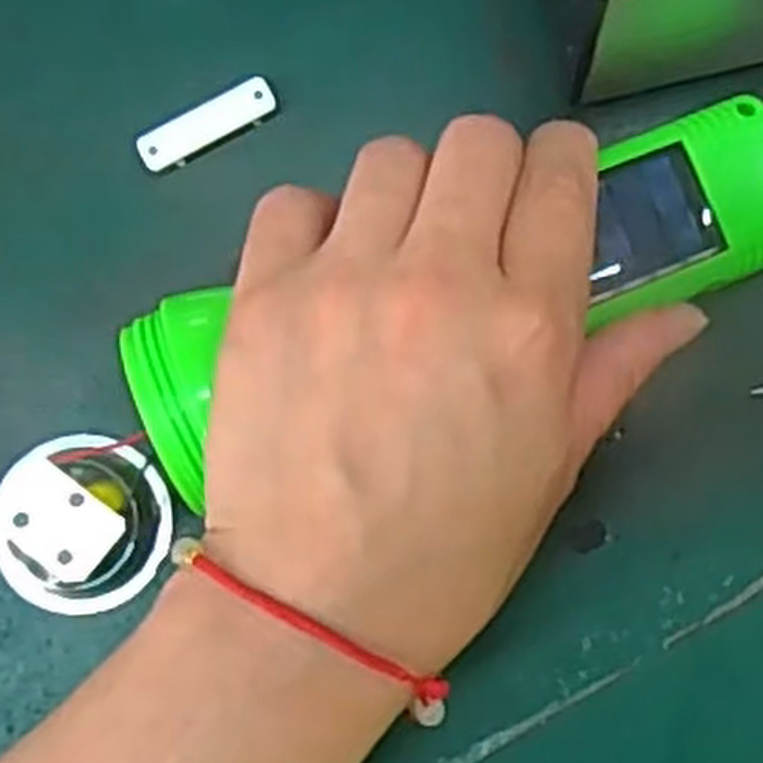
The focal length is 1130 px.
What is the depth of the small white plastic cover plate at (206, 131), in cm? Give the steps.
Edges: (140, 161), (274, 91)
True span ≈ 4.0 cm
Span in pixels = sqrt((274 - 140)^2 + (161 - 91)^2) = 151 px
Depth = focal length * true span / span in pixels = 1130 * 4.0 / 151 = 29.9 cm
